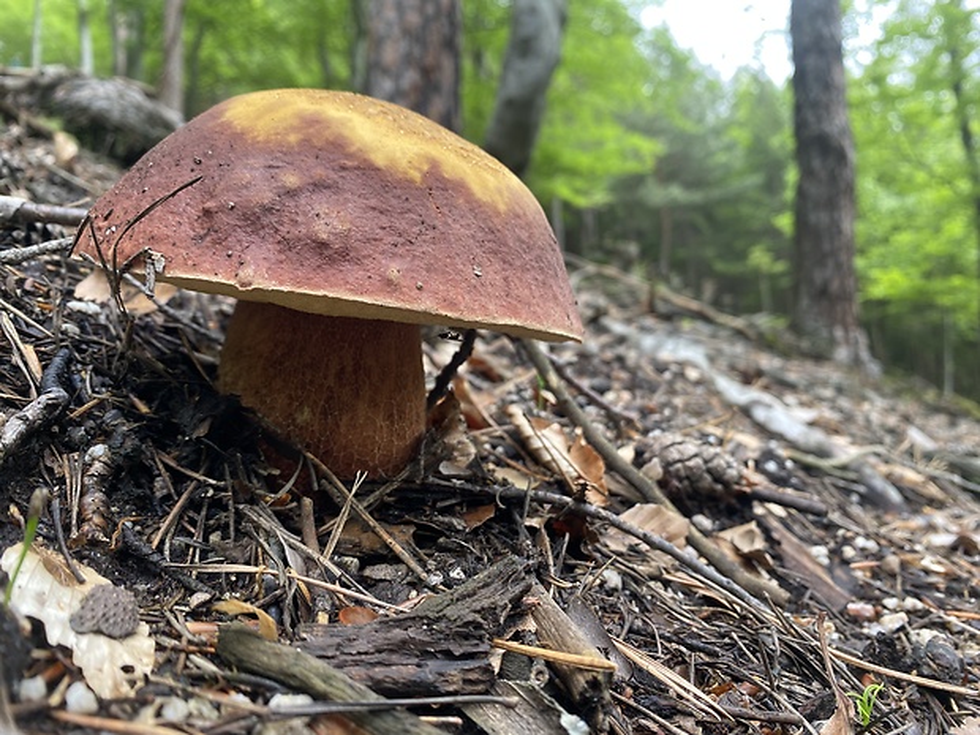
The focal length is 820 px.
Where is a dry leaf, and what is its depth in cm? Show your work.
Pixel: (648, 523)
Endpoints: (603, 538), (688, 520)
Size in pixels = √((688 − 603)² + (538 − 520)²) = 87 px
True size ≈ 2.9 cm
Distance from the camera = focal length × true size / size in pixels = 820 × 2.9 / 87 = 27.3 cm
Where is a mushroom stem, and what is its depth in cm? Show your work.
Pixel: (331, 383)
Endpoints: (228, 332), (422, 430)
Size in pixels = √((422 − 228)² + (430 − 332)²) = 217 px
True size ≈ 6.5 cm
Distance from the camera = focal length × true size / size in pixels = 820 × 6.5 / 217 = 24.6 cm
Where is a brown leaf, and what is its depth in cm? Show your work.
Pixel: (563, 456)
Endpoints: (508, 408), (607, 495)
Size in pixels = √((607 − 508)² + (495 − 408)²) = 132 px
True size ≈ 4.7 cm
Distance from the camera = focal length × true size / size in pixels = 820 × 4.7 / 132 = 29.2 cm
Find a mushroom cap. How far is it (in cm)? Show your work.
Pixel: (337, 217)
Endpoints: (119, 184), (560, 255)
Size in pixels = √((560 − 119)² + (255 − 184)²) = 447 px
True size ≈ 11.2 cm
Distance from the camera = focal length × true size / size in pixels = 820 × 11.2 / 447 = 20.5 cm
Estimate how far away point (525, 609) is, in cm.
20.3
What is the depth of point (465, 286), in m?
0.205
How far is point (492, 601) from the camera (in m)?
0.197
